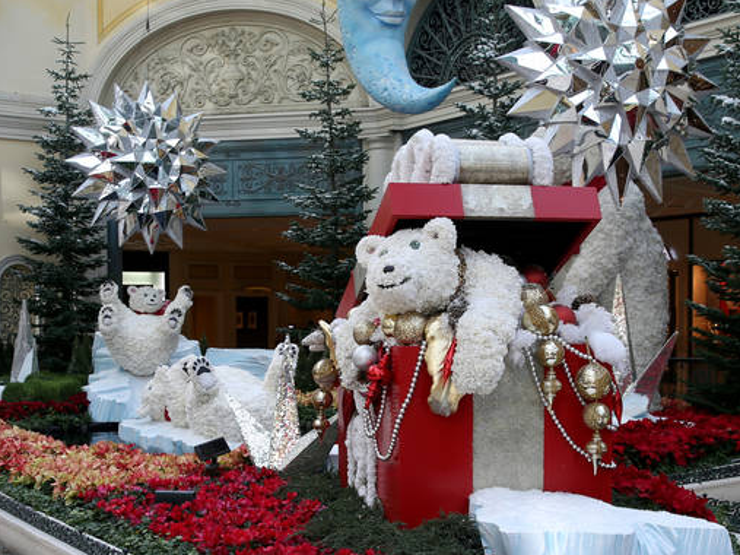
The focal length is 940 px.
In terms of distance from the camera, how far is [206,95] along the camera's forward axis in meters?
17.7

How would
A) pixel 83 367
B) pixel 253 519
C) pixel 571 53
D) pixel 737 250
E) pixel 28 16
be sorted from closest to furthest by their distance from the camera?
pixel 253 519, pixel 571 53, pixel 737 250, pixel 83 367, pixel 28 16

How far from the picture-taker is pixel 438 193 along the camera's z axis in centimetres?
473

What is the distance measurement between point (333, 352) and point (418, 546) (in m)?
1.37

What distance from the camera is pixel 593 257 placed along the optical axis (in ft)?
27.5

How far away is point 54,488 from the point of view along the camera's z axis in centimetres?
658

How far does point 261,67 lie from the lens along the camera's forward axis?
1760cm

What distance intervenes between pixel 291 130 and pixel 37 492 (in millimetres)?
11460

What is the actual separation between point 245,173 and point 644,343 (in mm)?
10277

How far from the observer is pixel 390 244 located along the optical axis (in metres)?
4.62

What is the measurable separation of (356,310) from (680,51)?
10.6 ft

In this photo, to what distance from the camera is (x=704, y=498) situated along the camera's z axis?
547 cm

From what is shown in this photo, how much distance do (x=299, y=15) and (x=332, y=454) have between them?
474 inches

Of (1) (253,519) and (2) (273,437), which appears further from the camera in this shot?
(2) (273,437)

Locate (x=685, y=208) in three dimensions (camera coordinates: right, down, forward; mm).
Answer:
(5317, -1138, 16237)

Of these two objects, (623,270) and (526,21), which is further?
(623,270)

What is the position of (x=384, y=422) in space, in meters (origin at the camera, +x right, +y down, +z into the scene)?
(0.07, 0.75, 4.79)

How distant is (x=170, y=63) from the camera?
17819 millimetres

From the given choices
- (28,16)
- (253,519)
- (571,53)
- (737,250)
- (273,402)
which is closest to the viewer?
(253,519)

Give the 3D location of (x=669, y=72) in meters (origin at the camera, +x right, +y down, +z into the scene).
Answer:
(2.02, -1.37, 6.60)

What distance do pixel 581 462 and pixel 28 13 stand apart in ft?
51.4

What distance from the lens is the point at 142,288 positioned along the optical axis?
11156 mm
